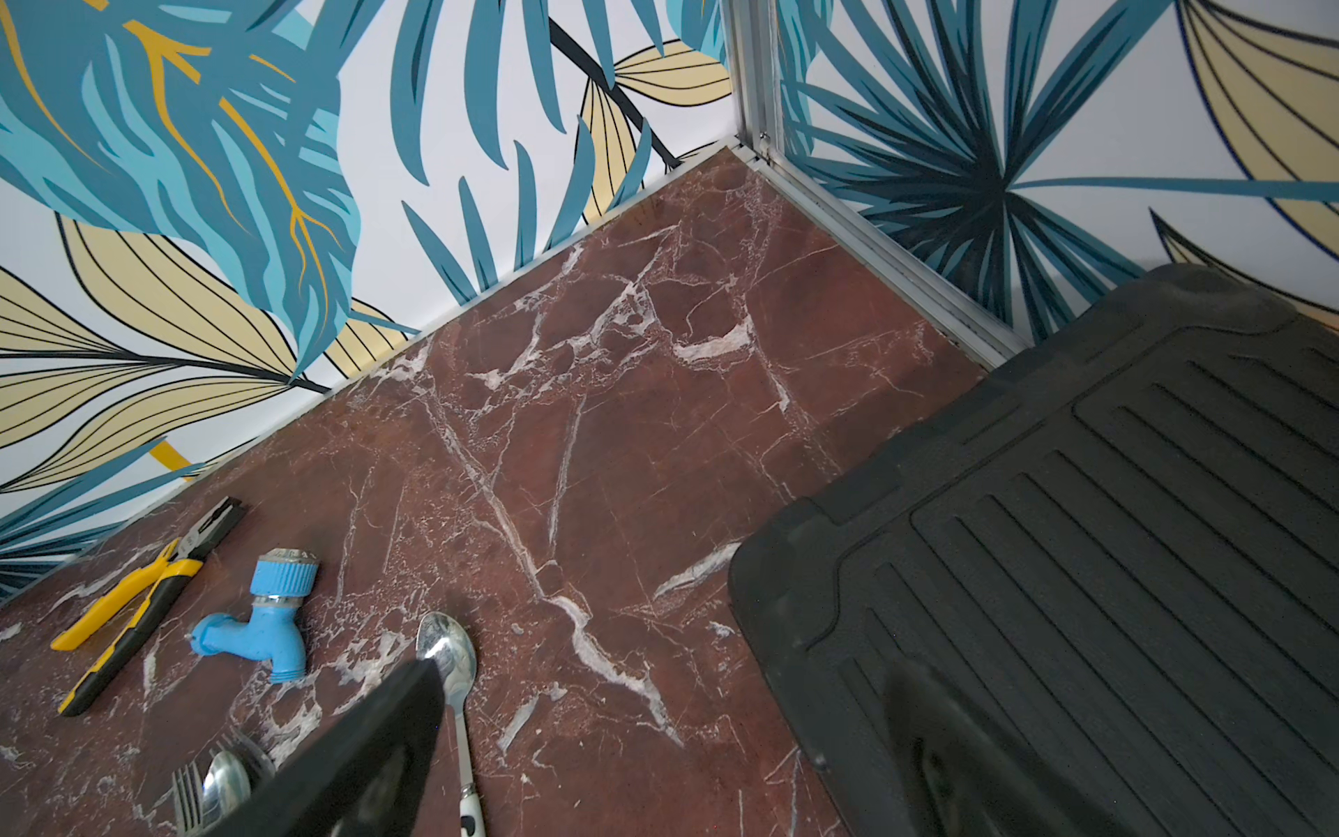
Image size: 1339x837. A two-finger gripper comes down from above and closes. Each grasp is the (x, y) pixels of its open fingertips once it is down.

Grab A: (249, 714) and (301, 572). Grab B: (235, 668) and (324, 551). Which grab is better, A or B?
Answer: B

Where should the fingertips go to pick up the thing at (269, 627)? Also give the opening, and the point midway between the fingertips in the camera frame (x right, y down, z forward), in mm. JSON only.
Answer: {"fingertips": [[241, 675], [298, 543]], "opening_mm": 89, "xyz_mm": [-297, 138, 359]}

